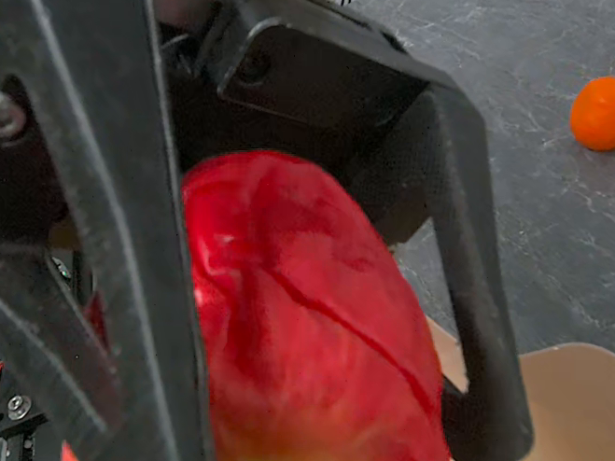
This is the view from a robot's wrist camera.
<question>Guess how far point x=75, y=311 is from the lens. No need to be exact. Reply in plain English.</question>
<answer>103 millimeters or so.</answer>
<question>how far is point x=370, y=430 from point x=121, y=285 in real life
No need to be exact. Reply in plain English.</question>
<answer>46 millimeters</answer>
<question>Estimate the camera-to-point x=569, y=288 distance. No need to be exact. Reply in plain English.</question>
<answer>Roughly 367 millimeters.</answer>
